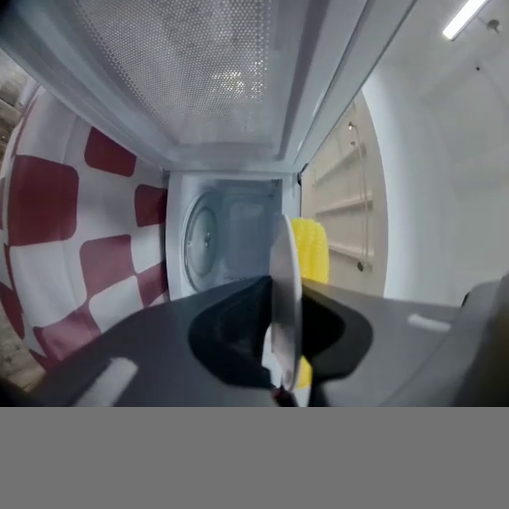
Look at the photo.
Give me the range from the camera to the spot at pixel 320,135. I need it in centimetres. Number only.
13.2
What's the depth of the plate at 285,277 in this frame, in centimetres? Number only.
9.0
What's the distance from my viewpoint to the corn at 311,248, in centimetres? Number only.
11.4
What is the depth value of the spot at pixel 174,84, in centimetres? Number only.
9.1
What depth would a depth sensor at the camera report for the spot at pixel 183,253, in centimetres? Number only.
25.4
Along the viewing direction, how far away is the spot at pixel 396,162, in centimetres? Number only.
113.8
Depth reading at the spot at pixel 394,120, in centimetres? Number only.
121.3
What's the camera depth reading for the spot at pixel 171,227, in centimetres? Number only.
24.6
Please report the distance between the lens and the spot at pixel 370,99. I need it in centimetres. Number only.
125.7
